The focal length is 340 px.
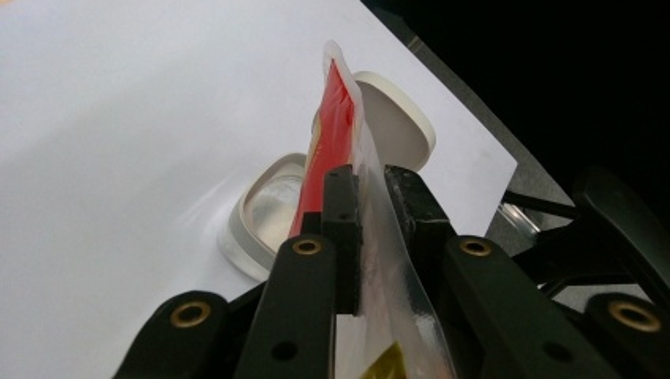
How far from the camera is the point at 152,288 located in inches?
10.46

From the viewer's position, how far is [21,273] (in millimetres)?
236

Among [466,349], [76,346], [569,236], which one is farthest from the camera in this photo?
[569,236]

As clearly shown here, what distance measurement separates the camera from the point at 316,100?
0.388m

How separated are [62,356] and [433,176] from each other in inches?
15.17

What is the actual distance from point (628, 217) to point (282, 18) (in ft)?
1.559

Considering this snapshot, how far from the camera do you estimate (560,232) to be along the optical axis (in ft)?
1.612

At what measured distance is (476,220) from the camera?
42.7 cm

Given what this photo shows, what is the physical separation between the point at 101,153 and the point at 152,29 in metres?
0.139

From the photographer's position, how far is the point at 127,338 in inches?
9.81

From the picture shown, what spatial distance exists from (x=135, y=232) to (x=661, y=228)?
0.589 metres

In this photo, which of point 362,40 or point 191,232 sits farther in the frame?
point 362,40

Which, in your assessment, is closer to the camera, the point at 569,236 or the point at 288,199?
the point at 288,199

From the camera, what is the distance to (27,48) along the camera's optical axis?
28.3 centimetres

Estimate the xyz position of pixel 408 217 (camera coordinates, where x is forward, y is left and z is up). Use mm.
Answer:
(82, -18, -7)

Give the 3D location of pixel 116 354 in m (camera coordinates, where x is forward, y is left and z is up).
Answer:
(0.244, 0.156, -0.119)

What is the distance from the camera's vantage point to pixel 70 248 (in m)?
0.252
